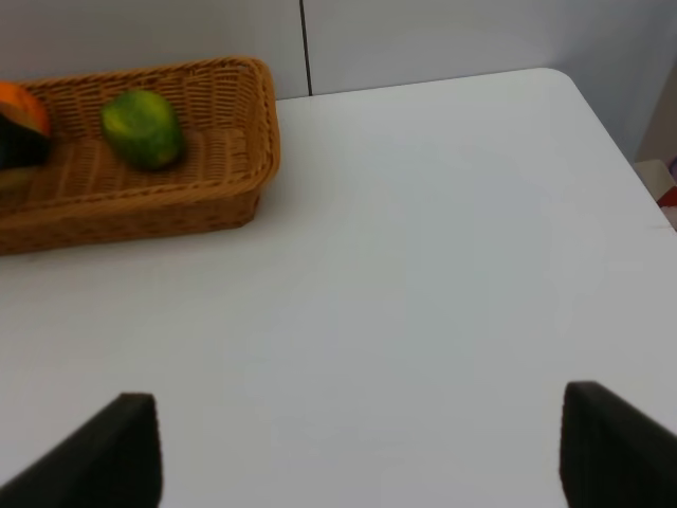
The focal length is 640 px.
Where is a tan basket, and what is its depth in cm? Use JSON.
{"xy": [86, 198], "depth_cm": 48.5}
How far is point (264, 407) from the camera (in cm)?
42.0
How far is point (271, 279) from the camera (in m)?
0.497
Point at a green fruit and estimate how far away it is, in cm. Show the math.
Position in the image: (140, 122)
Opposite edges: (124, 93), (161, 166)
Size in pixels = sqrt((161 - 124)^2 + (166 - 93)^2) = 82 px
Actual size: about 6.9 cm
Depth = focal length * actual size / size in pixels = 640 * 6.9 / 82 = 53.9 cm
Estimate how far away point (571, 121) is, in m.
0.609
